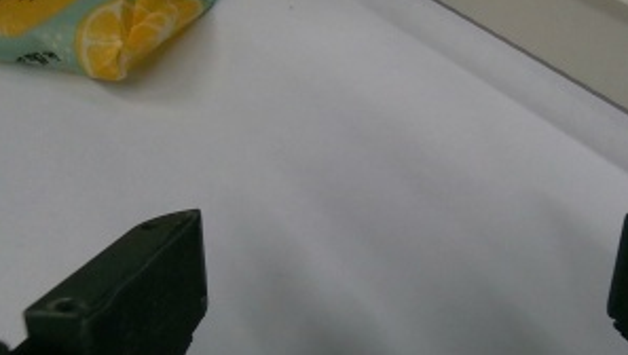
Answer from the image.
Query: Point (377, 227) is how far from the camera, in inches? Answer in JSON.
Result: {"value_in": 5.3}
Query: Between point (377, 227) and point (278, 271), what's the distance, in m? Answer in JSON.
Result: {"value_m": 0.031}
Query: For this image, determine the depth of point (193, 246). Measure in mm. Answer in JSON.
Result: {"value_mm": 88}
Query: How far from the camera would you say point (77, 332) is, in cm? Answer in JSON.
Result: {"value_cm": 6.0}
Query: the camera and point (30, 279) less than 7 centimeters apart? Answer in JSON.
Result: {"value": false}
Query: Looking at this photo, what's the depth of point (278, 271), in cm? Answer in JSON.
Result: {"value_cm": 13.2}
